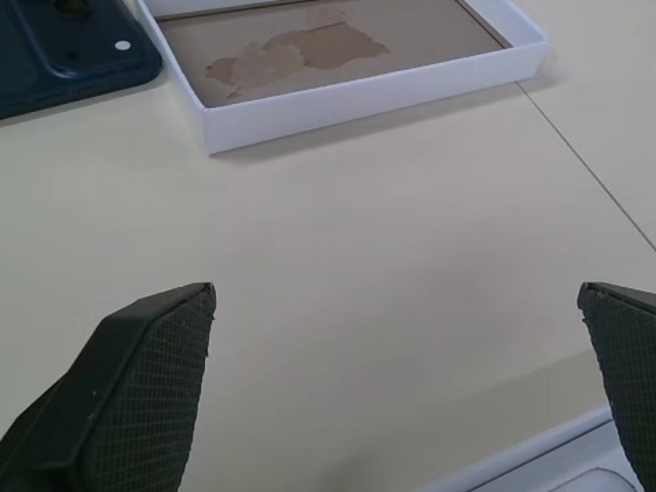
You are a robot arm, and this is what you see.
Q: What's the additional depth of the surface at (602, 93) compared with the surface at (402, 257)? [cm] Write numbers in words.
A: seven centimetres
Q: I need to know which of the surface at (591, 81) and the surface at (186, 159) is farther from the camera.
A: the surface at (591, 81)
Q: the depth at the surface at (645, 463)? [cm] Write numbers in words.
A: eight centimetres
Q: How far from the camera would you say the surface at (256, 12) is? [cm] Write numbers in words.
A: twenty-seven centimetres
